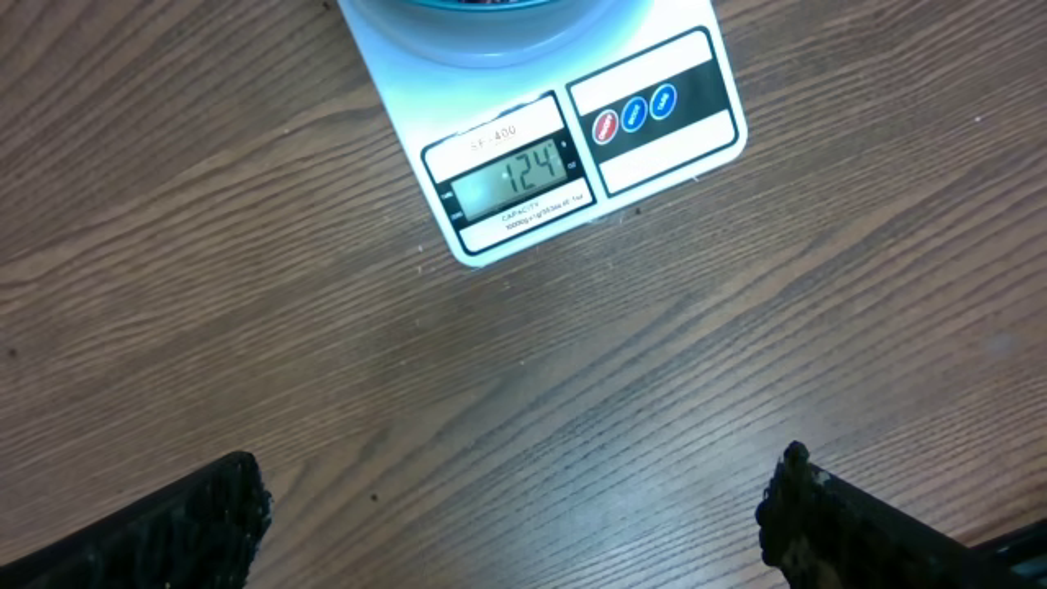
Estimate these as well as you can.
- approx. length of the display: 0.052 m
- the scale distance from viewpoint: 0.244 m
- distance camera to the display: 0.252 m
- the display width (real): 0.021 m
